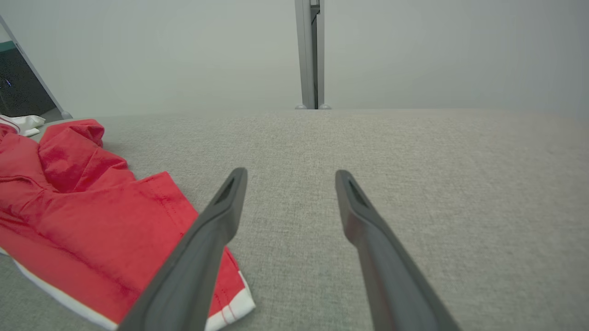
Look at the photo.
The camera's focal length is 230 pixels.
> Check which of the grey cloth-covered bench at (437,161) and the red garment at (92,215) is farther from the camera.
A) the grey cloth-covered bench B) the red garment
A)
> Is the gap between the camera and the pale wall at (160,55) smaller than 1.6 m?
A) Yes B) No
A)
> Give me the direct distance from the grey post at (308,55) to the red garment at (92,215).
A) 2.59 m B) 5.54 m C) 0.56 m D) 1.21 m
C)
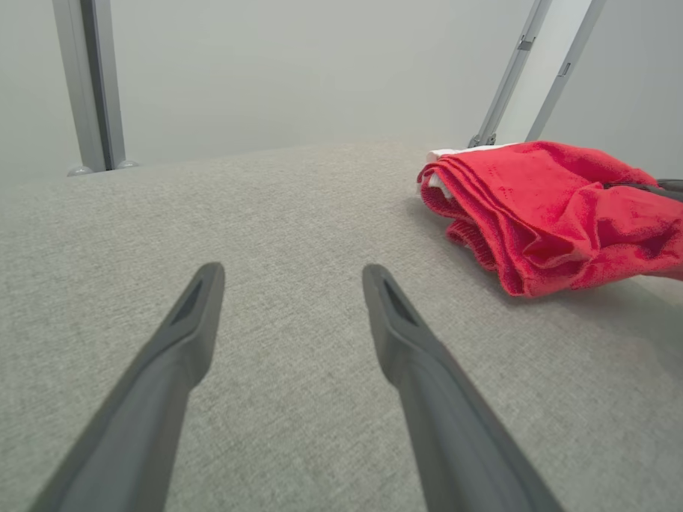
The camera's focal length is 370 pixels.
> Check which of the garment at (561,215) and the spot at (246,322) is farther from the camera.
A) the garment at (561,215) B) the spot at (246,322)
A)
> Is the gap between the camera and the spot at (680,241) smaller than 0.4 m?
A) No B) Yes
B)
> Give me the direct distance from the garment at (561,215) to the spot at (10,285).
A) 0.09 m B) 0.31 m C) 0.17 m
B)
